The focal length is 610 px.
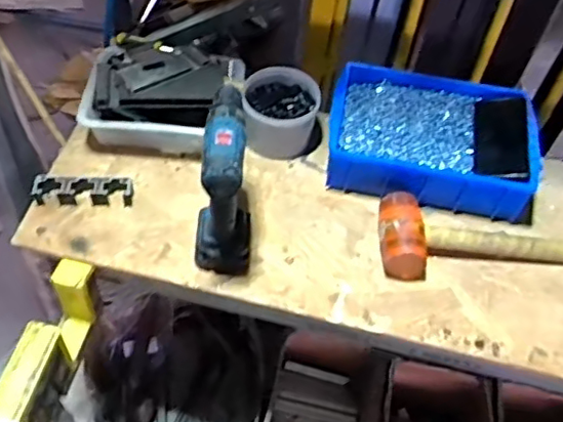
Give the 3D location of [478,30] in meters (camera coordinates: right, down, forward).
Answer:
(0.329, -0.303, 1.044)

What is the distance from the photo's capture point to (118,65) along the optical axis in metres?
0.942

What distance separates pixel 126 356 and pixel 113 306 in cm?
10.8

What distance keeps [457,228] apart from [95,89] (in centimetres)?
55.5

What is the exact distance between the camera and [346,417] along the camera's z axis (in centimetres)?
131.2

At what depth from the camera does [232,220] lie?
30.50 inches

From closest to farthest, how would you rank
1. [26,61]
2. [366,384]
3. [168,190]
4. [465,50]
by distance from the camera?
1. [168,190]
2. [465,50]
3. [366,384]
4. [26,61]

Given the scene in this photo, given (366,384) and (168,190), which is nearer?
(168,190)

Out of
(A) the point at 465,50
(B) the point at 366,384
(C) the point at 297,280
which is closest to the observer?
(C) the point at 297,280

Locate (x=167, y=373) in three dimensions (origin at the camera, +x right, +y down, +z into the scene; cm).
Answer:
(-24.3, 34.7, 129.6)

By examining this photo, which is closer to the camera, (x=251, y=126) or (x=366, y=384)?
(x=251, y=126)

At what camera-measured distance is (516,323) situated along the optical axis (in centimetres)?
80.8

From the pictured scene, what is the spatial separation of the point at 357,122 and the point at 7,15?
1978mm

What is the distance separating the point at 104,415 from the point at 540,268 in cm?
88.8

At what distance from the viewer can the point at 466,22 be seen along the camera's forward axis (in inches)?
40.96

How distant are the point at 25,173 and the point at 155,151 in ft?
0.848

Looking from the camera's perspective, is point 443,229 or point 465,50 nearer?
point 443,229

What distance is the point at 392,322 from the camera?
800mm

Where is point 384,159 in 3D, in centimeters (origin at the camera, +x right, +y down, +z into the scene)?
(14.1, -7.2, 85.4)

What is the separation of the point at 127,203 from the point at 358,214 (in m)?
0.337

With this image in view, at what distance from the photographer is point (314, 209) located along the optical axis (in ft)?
2.947

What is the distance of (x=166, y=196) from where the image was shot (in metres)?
0.901

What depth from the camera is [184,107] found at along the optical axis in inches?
35.06
